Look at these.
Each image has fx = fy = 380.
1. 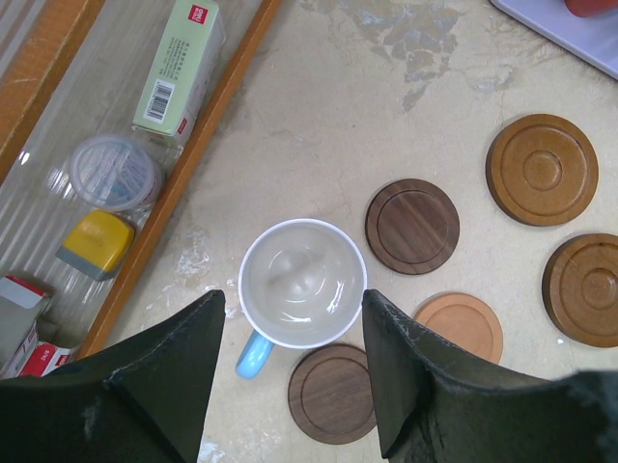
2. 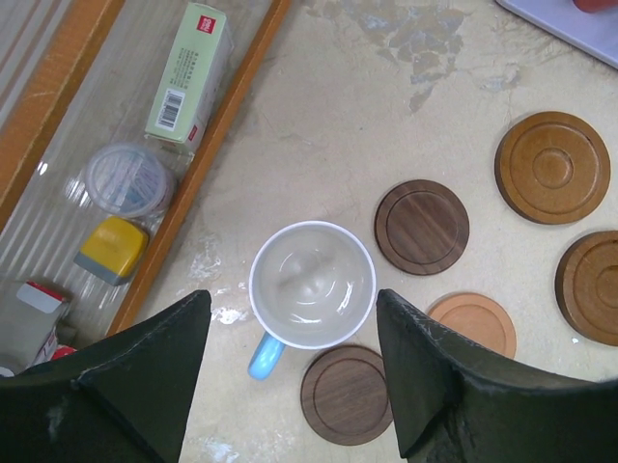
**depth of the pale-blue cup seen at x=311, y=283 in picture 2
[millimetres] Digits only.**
339

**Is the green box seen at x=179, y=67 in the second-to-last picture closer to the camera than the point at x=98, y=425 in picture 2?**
no

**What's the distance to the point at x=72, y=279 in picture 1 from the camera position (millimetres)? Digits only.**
331

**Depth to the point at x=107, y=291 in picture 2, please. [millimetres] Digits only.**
341

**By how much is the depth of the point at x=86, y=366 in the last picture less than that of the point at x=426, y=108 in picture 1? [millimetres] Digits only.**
290

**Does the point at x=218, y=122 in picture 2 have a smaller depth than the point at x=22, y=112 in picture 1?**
no

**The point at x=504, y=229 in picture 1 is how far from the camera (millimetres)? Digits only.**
363

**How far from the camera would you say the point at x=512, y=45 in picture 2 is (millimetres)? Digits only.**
373

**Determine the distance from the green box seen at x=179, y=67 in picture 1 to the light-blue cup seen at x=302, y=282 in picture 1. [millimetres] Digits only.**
202

